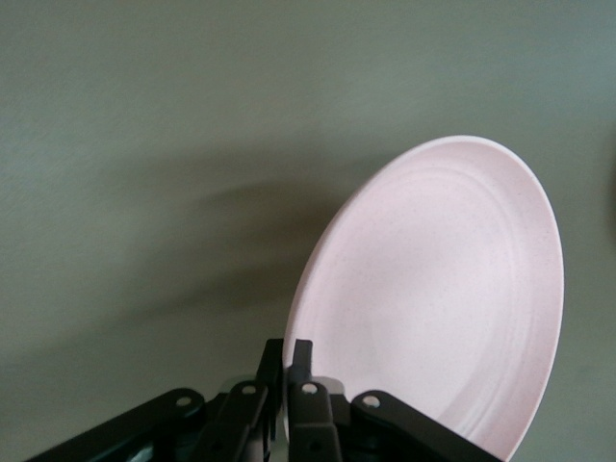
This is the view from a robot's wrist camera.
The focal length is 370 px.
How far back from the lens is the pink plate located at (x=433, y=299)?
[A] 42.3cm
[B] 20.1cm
B

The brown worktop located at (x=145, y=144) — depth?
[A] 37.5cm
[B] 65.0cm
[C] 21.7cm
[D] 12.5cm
C

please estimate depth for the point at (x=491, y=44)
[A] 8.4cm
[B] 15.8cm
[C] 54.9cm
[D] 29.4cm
D

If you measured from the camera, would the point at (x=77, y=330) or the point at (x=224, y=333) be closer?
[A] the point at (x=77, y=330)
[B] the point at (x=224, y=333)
A

